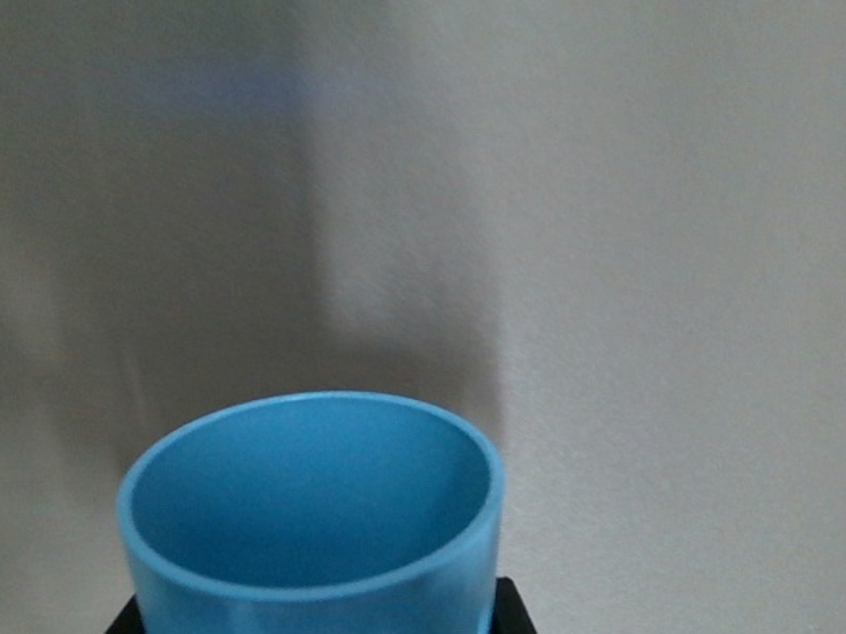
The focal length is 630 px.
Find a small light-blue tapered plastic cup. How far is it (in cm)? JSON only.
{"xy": [310, 534], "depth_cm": 17.1}
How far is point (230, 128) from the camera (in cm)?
16.2
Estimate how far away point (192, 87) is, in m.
0.160
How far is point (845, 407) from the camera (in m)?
0.190
